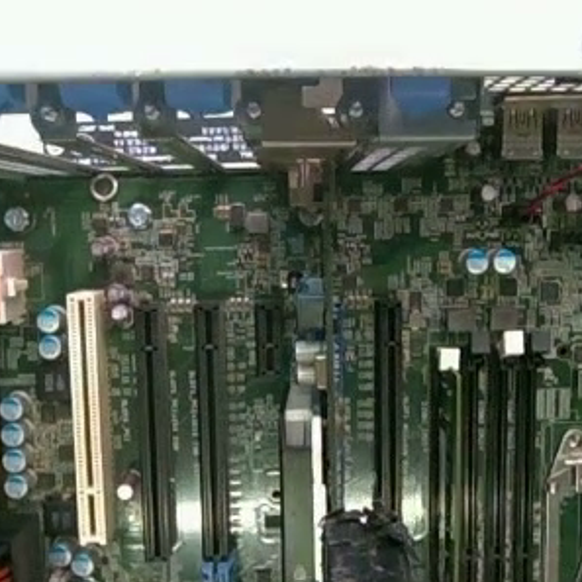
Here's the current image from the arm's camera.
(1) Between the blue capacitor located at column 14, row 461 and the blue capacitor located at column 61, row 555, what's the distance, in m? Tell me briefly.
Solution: Roughly 0.037 m in a straight line.
